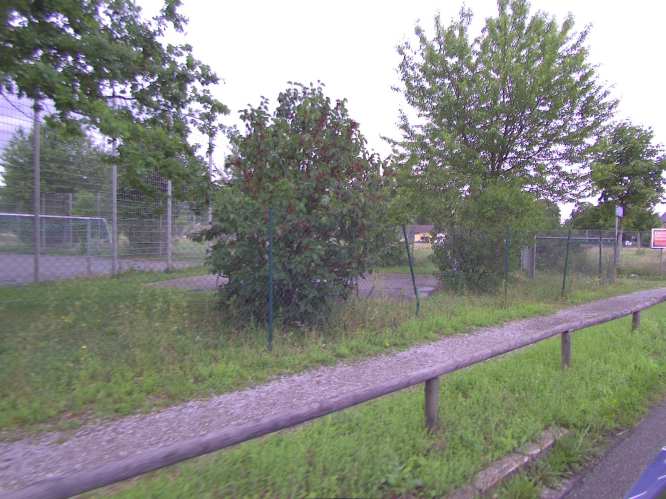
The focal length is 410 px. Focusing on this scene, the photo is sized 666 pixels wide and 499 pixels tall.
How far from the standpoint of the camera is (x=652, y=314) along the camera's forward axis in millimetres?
7427

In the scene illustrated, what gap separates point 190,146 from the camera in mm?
9662

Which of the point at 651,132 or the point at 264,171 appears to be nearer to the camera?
the point at 264,171

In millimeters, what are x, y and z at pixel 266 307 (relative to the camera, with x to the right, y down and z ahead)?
(-1046, 868, 6513)

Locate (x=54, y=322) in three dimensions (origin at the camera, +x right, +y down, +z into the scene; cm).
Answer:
(-441, 111, 667)

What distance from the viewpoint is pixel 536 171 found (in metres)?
14.4

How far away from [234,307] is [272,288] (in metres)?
0.95

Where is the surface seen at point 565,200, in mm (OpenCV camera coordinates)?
(8469, -1731, 14820)

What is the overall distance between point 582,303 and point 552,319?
2.61 metres

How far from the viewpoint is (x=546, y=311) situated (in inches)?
344

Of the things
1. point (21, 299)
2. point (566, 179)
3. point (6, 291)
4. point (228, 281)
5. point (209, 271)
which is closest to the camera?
point (209, 271)

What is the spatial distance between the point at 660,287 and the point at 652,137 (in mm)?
8181

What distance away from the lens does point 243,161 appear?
23.9 ft

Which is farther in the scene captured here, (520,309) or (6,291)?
(6,291)

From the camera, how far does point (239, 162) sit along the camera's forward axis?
740cm

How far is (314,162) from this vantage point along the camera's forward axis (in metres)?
6.92

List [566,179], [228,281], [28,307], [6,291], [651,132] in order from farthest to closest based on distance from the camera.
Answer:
[651,132], [566,179], [6,291], [28,307], [228,281]

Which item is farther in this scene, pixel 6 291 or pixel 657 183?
pixel 657 183

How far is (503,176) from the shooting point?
551 inches

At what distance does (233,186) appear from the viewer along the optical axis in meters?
6.95

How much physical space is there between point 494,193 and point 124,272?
12326 mm

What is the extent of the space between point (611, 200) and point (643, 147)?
100 inches

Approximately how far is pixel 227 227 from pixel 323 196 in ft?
4.63
